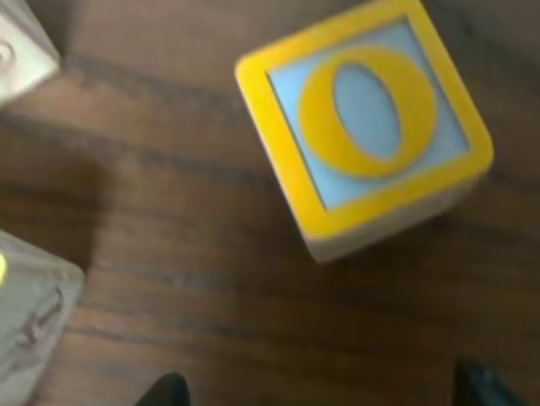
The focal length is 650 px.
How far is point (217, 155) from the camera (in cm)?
12.4
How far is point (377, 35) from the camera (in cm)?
9.5
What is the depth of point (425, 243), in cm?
11.8
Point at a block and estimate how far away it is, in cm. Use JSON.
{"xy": [363, 111], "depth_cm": 9.3}
